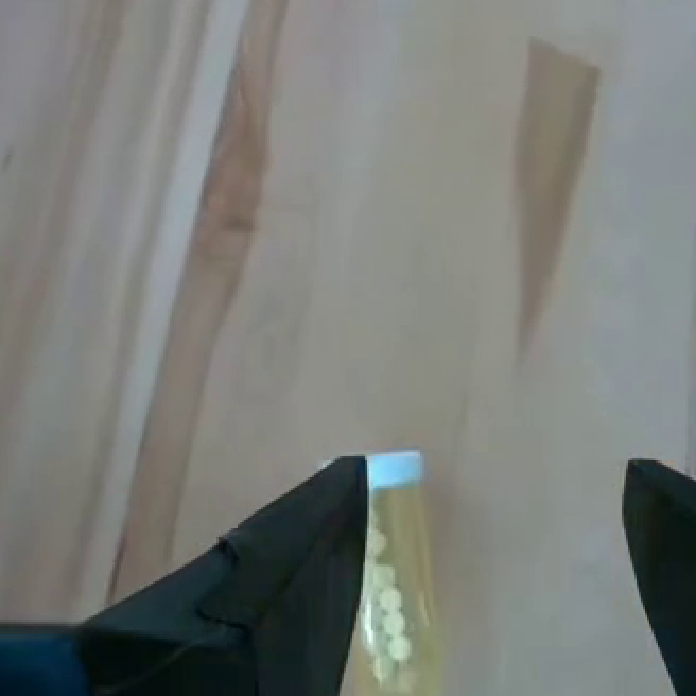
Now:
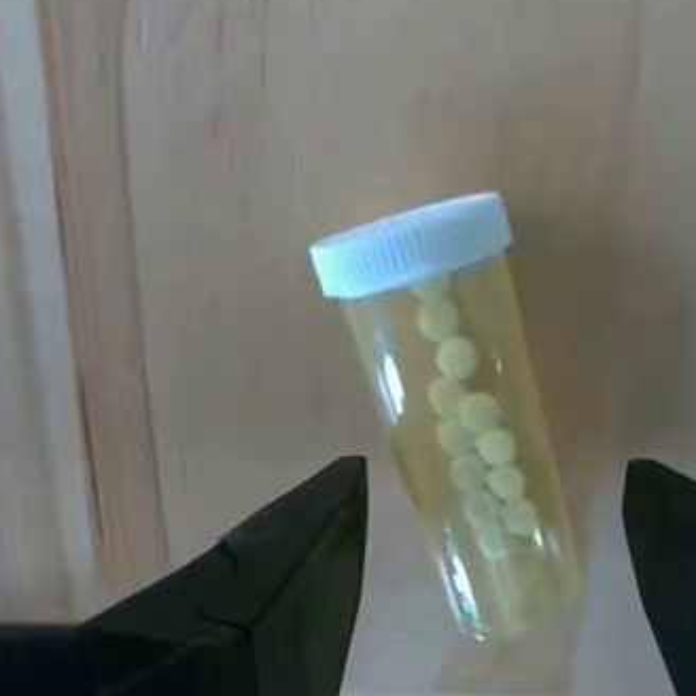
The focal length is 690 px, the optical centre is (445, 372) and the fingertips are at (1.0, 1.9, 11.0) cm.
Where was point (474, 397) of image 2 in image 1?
[381, 567]
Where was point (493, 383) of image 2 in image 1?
[394, 559]
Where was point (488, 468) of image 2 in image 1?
[384, 614]
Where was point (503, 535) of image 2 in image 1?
[389, 658]
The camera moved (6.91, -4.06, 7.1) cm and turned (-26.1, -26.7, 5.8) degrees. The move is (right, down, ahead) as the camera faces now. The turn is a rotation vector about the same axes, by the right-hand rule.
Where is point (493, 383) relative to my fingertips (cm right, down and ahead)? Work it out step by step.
Match in image 1: (394, 559)
Lens distortion: small
With the camera's turn undone = (394, 559) rotated by (26.1, 26.7, -5.8) degrees = (738, 222)
Shift in x = 738 - 493 = 245 px
Pixels from centre = 738 - 445 = 293 px
Depth = (focal length * move right - pixels from centre * move ahead) / shift = (690 * 6.91 - 293 * 7.1) / 245 = (4767.9 - 2080.3) / 245 = 2687.6 / 245 = 11.0 cm
Right of the camera = (x - centre x) * depth / focal length = (493 - 445) * 11.0 / 690 = 0.8 cm
Down from the camera = (y - centre y) * depth / focal length = (383 - 372) * 11.0 / 690 = 0.2 cm
Offset = (right, down, depth) - fingertips = (0.8, 0.2, 11.0) - (1.0, 1.9, 11.0) = (-0.2, -1.7, 0.0) cm
Between the fingers? maybe
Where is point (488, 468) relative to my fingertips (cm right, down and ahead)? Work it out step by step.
Match in image 1: (384, 614)
Lens distortion: small
With the camera's turn undone = (384, 614) rotated by (26.1, 26.7, -5.8) degrees = (728, 278)
Shift in x = 728 - 488 = 240 px
Pixels from centre = 728 - 445 = 283 px
Depth = (focal length * move right - pixels from centre * move ahead) / shift = (690 * 6.91 - 283 * 7.1) / 240 = (4767.9 - 2009.3) / 240 = 2758.6 / 240 = 11.5 cm
Right of the camera = (x - centre x) * depth / focal length = (488 - 445) * 11.5 / 690 = 0.7 cm
Down from the camera = (y - centre y) * depth / focal length = (468 - 372) * 11.5 / 690 = 1.6 cm
Offset = (right, down, depth) - fingertips = (0.7, 1.6, 11.5) - (1.0, 1.9, 11.0) = (-0.3, -0.3, 0.5) cm
Between the fingers? maybe
